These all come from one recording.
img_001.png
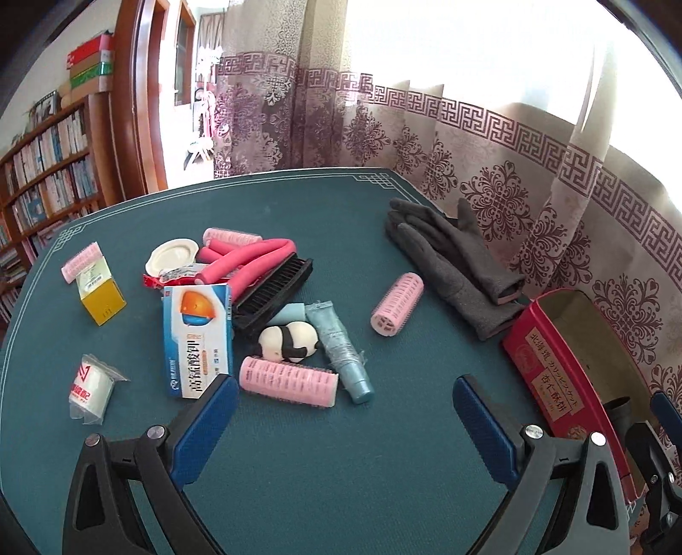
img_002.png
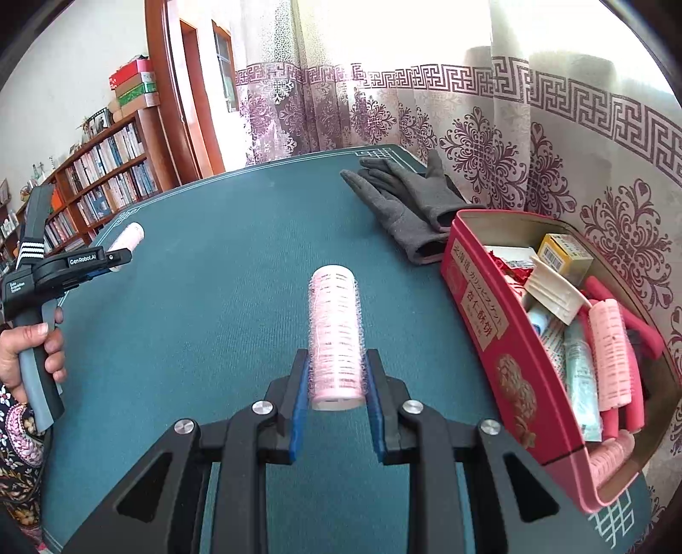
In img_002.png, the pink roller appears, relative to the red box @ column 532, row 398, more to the left.
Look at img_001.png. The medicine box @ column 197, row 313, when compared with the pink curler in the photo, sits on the left.
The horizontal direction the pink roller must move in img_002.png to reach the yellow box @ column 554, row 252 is right.
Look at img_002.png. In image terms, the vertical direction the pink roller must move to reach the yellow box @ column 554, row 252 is up.
